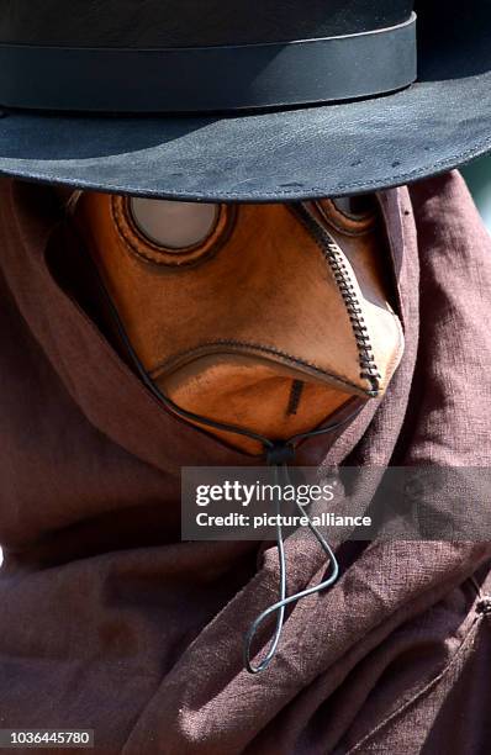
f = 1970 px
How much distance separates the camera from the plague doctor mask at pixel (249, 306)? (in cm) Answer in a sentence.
The plague doctor mask at pixel (249, 306) lies at roughly 105.7 cm from the camera.

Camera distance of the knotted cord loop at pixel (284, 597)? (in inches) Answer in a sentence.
The range from the camera to the knotted cord loop at pixel (284, 597) is 43.6 in.

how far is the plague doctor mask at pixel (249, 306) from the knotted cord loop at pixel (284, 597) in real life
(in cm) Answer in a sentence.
Going straight from the knotted cord loop at pixel (284, 597) to the plague doctor mask at pixel (249, 306) covers 17.1 cm.

